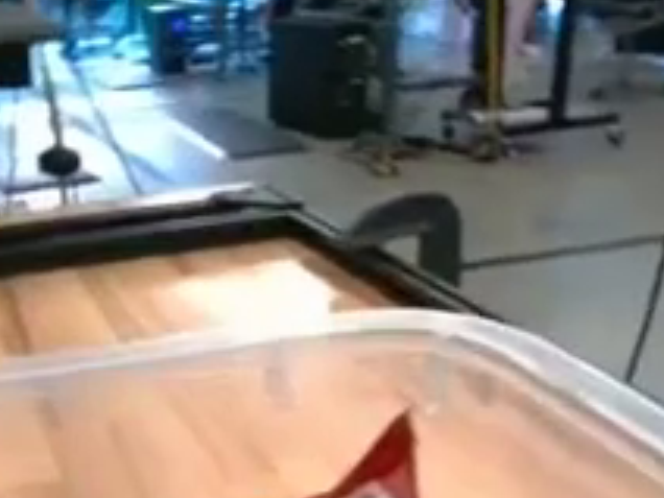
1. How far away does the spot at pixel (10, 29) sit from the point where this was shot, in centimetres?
103.2 centimetres
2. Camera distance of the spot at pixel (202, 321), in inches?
25.4 inches
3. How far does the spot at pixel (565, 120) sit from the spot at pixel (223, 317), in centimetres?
478.2 centimetres
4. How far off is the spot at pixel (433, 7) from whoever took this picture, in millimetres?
5581 millimetres
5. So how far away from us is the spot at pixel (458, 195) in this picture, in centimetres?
427.0 centimetres
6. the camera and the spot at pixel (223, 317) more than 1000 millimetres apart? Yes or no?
no
